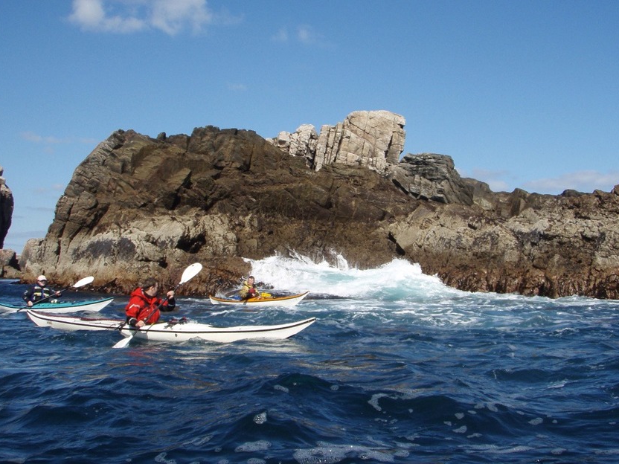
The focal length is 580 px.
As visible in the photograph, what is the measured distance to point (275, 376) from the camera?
9233mm

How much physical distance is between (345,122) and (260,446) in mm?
34811

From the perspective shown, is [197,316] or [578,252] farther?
[578,252]

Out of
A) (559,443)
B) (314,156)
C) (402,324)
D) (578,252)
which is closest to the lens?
(559,443)

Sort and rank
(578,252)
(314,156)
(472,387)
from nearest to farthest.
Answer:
(472,387) < (578,252) < (314,156)

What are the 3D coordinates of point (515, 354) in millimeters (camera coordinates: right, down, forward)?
(4126, 2454, 11536)

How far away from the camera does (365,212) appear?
31.4 metres

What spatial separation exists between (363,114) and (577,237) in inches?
735

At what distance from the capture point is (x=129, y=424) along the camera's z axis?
7.03m

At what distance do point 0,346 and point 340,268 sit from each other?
18.6 meters

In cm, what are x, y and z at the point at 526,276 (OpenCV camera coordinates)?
(944, 192, 2503)

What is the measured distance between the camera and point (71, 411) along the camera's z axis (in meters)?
7.58

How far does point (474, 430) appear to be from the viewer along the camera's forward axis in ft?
22.5

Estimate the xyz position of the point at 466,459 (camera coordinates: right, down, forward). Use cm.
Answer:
(162, 234, 592)

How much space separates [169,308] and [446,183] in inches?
963

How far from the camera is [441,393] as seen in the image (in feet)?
27.2

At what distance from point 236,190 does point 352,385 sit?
22.9m

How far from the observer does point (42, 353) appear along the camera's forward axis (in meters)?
12.0

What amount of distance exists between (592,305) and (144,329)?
15803 mm

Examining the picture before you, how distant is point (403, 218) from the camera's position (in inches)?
1213

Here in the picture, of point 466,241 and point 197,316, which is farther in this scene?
point 466,241

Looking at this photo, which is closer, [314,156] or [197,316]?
[197,316]

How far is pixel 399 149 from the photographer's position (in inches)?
1556
